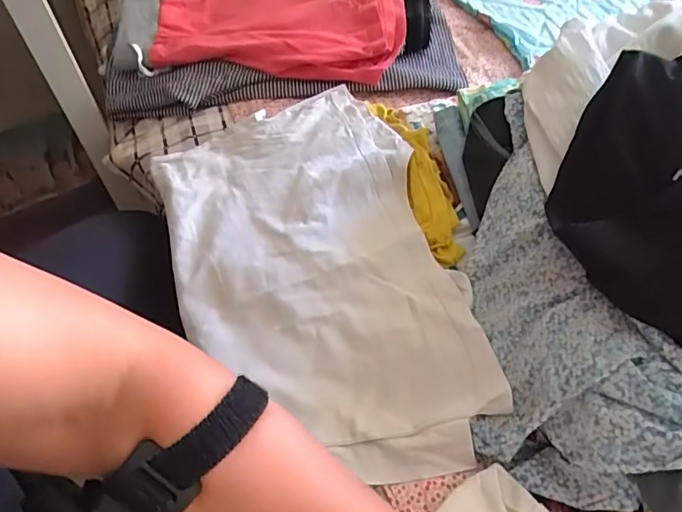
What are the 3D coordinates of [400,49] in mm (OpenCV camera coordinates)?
(80, -278, 681)

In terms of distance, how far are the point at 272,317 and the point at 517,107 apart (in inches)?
12.54

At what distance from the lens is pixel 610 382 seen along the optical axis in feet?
1.12

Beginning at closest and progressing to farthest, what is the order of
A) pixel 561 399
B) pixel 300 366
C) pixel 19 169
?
1. pixel 561 399
2. pixel 300 366
3. pixel 19 169

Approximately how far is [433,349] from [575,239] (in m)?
0.15

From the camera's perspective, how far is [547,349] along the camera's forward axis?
1.282ft

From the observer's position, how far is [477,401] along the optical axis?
0.41m

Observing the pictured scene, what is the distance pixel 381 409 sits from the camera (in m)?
0.43

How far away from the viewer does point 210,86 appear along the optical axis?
0.66m

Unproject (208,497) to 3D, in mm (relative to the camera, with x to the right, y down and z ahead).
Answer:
(-62, 112, 238)

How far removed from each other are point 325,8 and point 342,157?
25.7 cm

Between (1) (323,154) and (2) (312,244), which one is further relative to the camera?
(1) (323,154)

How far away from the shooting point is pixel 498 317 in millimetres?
439

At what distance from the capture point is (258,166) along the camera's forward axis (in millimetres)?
596

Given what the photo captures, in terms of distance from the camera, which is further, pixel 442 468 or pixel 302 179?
pixel 302 179

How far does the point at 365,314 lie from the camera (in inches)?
18.89

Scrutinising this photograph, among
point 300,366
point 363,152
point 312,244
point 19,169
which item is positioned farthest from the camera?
point 19,169

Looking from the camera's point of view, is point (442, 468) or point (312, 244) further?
point (312, 244)

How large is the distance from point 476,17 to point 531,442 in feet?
2.07

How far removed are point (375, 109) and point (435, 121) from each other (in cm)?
9.6

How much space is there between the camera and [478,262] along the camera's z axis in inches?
18.65

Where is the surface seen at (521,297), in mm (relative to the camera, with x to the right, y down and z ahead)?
(154, 35, 432)

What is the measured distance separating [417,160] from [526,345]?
25.1 centimetres
